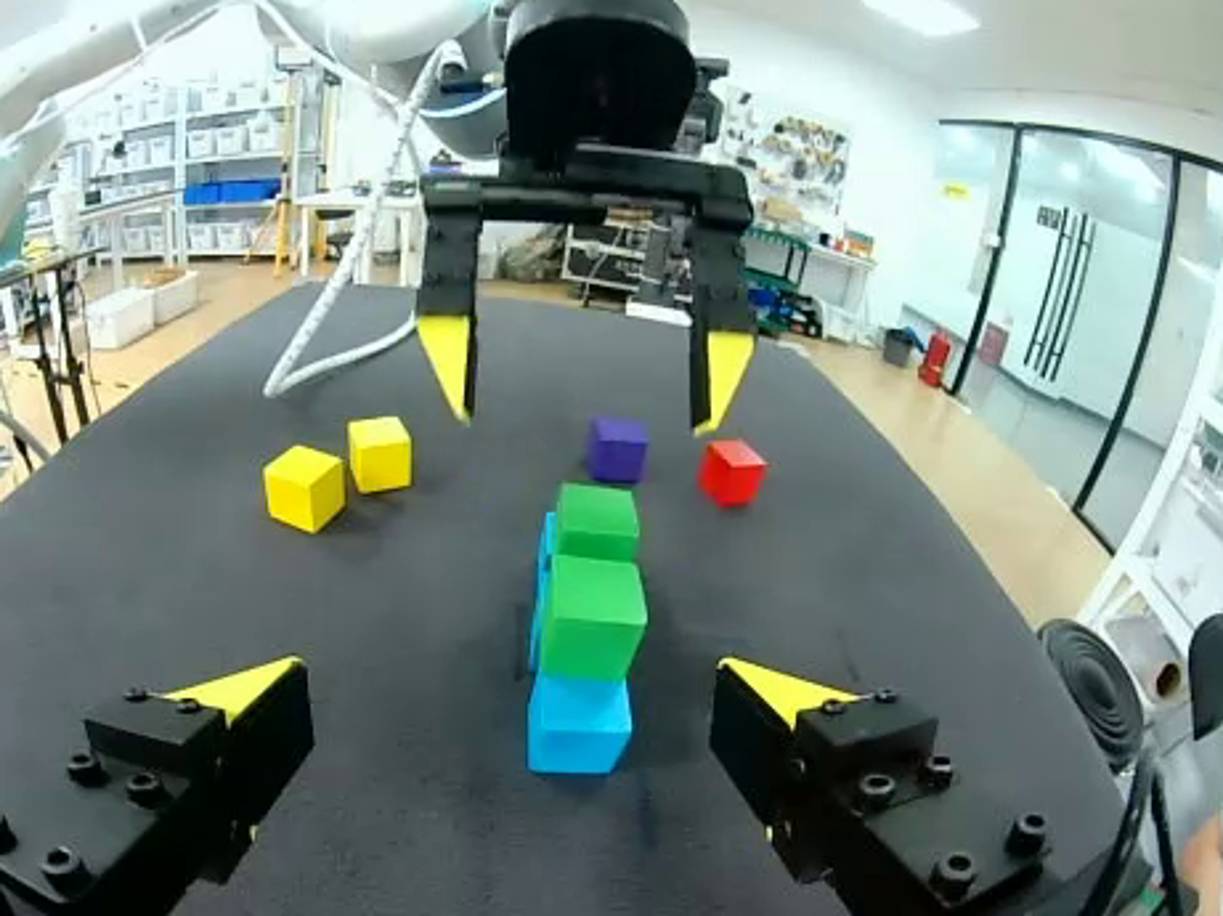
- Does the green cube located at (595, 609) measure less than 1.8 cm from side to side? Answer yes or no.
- no
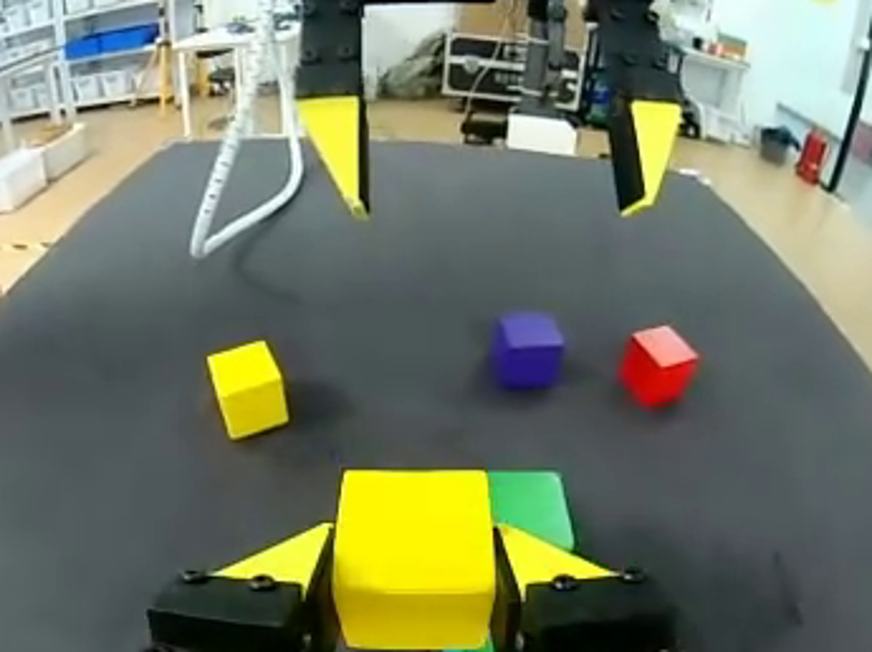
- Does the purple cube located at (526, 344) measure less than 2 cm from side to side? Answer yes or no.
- no
